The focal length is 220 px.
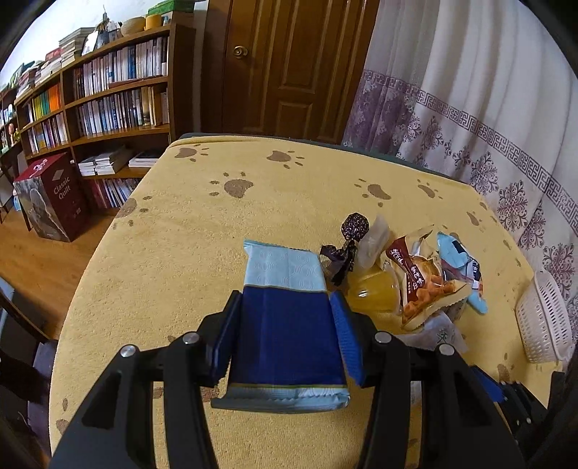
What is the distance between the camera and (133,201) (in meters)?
0.251

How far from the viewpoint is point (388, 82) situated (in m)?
0.632

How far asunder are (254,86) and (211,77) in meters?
0.244

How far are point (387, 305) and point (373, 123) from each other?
0.850 m

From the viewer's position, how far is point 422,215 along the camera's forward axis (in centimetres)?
32.3

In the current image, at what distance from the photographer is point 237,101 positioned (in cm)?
100.2

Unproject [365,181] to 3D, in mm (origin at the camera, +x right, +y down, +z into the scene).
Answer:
(135, -98, 359)

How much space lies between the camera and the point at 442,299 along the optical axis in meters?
0.148

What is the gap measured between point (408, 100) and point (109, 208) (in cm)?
183.6

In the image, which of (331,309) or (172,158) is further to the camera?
(172,158)

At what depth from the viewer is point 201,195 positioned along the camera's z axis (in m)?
0.275

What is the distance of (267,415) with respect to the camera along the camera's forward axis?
0.408 feet

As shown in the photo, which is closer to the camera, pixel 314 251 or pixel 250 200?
pixel 314 251

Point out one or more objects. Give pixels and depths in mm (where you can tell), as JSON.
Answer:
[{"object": "brown bag", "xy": [423, 278], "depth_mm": 156}, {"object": "long blue snack packet", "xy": [285, 318], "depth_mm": 112}, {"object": "box", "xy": [54, 198]}, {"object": "patterned curtain", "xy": [470, 90]}, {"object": "yellow paw-print tablecloth", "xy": [181, 253], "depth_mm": 211}, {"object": "yellow jelly cup", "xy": [374, 289], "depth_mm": 186}]

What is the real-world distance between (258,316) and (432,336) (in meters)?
0.153

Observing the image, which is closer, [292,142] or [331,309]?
[331,309]

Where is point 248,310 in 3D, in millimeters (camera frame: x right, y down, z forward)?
(-20, 38, 111)

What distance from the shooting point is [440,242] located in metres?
0.239
